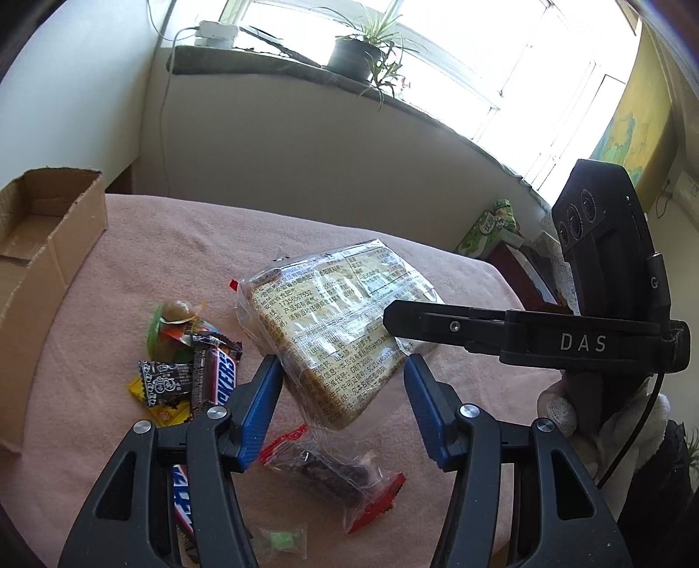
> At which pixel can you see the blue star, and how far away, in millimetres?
I'd need a view that shows the blue star, and this one doesn't.
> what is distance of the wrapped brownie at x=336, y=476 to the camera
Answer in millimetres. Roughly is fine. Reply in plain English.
About 128 mm from the camera.
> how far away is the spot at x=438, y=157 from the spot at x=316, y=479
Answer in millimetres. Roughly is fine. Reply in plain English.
About 824 mm.
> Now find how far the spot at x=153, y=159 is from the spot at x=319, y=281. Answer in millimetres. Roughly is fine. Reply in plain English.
It comes to 699 mm.
